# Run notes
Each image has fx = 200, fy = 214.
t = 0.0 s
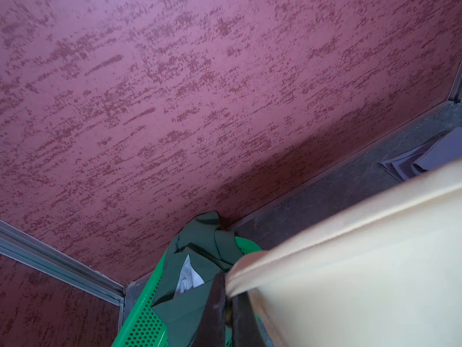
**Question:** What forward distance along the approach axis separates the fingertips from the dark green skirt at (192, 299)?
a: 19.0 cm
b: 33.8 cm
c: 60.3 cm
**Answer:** a

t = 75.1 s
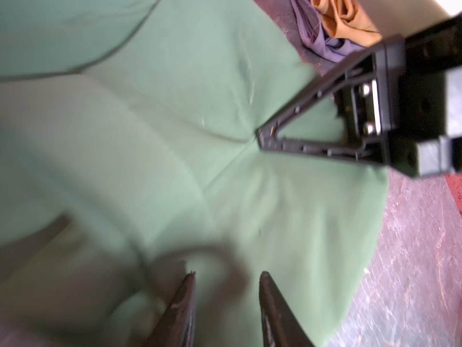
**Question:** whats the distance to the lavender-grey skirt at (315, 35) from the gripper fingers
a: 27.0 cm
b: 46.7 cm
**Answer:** a

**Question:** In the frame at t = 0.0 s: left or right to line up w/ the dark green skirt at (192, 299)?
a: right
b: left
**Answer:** b

